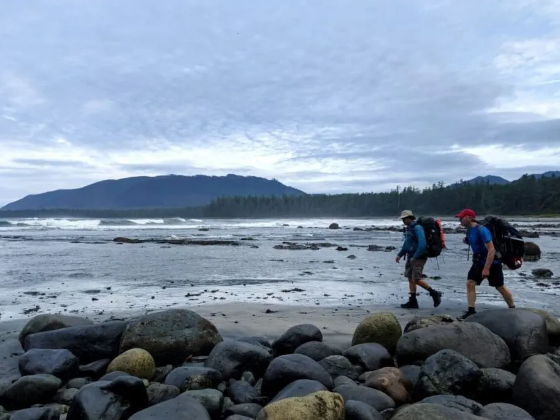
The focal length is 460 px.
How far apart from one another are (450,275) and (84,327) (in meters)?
11.8

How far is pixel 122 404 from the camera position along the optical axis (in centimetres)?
454

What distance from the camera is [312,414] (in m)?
3.93

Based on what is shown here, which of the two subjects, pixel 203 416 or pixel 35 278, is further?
pixel 35 278

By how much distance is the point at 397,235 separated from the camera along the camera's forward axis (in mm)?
41511

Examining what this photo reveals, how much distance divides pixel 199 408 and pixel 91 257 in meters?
18.4

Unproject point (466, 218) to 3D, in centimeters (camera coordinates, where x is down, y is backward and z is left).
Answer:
(15, -830, -331)

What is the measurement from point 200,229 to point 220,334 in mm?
47968

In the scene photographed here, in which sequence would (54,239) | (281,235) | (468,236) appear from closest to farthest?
(468,236)
(54,239)
(281,235)

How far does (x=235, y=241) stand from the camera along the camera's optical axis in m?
32.3

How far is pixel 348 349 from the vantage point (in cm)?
628

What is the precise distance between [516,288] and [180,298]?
8741 mm

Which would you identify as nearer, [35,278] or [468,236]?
[468,236]

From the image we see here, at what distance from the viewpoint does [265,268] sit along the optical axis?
56.3ft

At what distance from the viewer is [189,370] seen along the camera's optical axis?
5.37 metres

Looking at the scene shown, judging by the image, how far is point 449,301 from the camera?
10.6 meters

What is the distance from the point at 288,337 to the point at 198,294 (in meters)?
5.38

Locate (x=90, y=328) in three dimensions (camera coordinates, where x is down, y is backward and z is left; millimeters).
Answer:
(1724, -6685, 2759)

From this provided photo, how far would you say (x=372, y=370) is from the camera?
592 cm

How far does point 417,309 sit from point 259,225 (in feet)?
194

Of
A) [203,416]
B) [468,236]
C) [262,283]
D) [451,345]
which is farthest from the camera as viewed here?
[262,283]

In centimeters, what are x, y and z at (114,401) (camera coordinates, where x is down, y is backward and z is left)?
(188, -453, 163)

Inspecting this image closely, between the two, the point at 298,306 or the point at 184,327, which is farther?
the point at 298,306
